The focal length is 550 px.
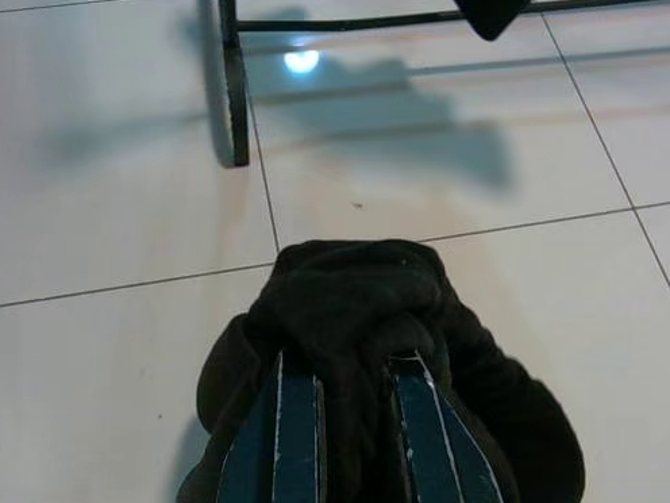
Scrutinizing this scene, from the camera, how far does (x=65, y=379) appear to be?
732mm

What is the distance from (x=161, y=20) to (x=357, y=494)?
108.0cm

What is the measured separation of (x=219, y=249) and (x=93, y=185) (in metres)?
0.231

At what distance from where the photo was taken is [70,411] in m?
0.715

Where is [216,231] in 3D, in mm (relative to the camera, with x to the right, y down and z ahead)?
(-184, -31, 841)

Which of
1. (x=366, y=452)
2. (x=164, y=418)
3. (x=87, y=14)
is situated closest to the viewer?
(x=366, y=452)

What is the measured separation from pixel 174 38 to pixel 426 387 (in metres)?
1.038

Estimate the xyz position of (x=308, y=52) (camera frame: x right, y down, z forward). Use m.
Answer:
(-0.049, -0.360, 1.001)

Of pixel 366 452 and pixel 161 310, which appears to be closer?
pixel 366 452

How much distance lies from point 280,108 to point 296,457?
0.920m

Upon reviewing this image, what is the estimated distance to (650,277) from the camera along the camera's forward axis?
0.886 m

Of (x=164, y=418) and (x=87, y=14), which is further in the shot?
(x=87, y=14)

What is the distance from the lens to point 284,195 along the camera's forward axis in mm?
878

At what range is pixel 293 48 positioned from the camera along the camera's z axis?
3.289ft

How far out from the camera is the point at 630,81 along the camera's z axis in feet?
3.392

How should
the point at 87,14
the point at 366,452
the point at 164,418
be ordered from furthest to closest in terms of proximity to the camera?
the point at 87,14 → the point at 164,418 → the point at 366,452

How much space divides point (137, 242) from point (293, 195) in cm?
25.4

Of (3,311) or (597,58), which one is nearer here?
(3,311)

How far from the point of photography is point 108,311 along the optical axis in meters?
0.777

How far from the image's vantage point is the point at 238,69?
79.9 centimetres

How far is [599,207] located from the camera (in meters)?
0.926

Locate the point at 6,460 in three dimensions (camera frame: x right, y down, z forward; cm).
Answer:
(-43.1, 27.3, 68.1)

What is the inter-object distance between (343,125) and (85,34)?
497 mm
